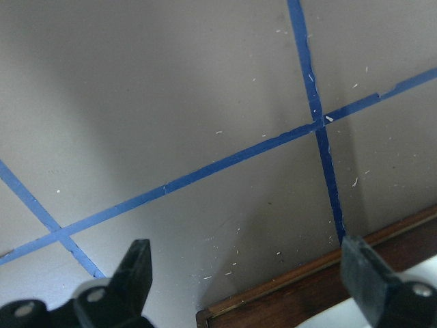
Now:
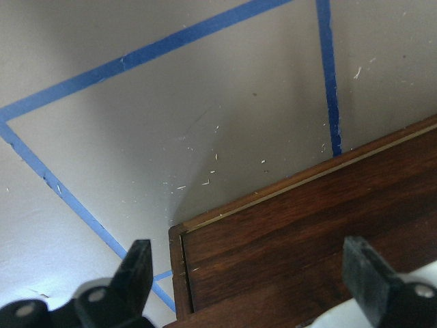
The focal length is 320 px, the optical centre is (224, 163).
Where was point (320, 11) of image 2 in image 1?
[320, 143]
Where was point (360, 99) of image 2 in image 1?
[359, 201]
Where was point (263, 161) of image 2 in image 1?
[278, 253]
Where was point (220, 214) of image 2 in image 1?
[242, 301]
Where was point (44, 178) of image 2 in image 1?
[94, 275]
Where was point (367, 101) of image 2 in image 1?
[365, 202]
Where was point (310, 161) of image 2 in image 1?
[319, 251]
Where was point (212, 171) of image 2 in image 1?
[234, 263]
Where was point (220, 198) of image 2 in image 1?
[241, 285]
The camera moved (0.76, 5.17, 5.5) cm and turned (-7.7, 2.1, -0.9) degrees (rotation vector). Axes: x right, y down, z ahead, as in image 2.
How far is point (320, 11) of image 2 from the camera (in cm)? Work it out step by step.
Same point in image 1: (320, 143)
Lens distortion: small
Without the rotation = (320, 143) rotated by (7.7, -2.1, 0.9) degrees = (310, 101)
Shift in y = 101 − 11 = 90 px
Pixels from centre = 101 − 163 = -62 px
Depth = (focal length × move down − pixels from centre × move ahead) / shift = (320 × 5.17 − (-62) × 5.5) / 90 = (1654.4 − (-341)) / 90 = 1995.4 / 90 = 22.2 cm
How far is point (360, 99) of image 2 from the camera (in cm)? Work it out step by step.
Same point in image 1: (359, 201)
Lens distortion: small
Without the rotation = (359, 201) rotated by (7.7, -2.1, 0.9) degrees = (344, 160)
Shift in y = 160 − 99 = 61 px
Pixels from centre = 160 − 163 = -3 px
Depth = (focal length × move down − pixels from centre × move ahead) / shift = (320 × 5.17 − (-3) × 5.5) / 61 = (1654.4 − (-16.5)) / 61 = 1670.9 / 61 = 27.4 cm
